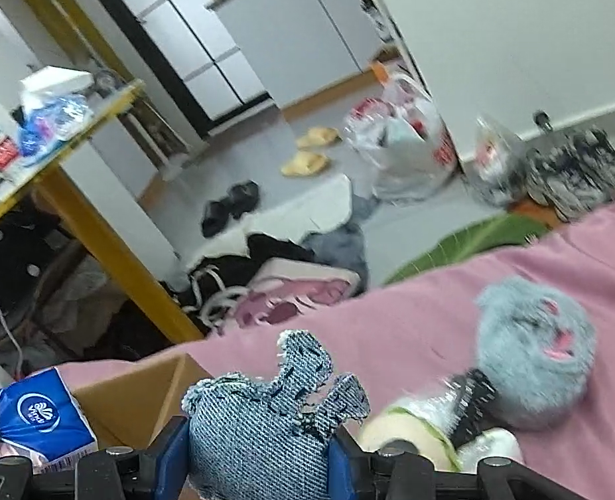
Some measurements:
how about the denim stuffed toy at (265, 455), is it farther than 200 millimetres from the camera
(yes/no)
No
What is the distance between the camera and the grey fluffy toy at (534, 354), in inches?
Approx. 9.6 inches
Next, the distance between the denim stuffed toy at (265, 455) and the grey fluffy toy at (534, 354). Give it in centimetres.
Approx. 18.7 centimetres
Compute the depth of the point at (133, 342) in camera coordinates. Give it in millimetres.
Approx. 1234 millimetres
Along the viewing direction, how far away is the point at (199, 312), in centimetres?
Approx. 126.6 centimetres
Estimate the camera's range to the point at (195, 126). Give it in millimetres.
Approx. 3050 millimetres
